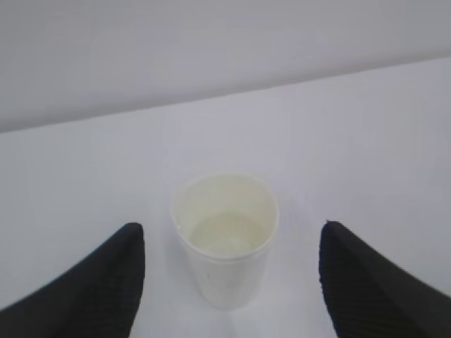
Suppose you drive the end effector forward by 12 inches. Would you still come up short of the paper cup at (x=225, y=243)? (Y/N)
N
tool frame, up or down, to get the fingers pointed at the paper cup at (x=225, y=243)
down
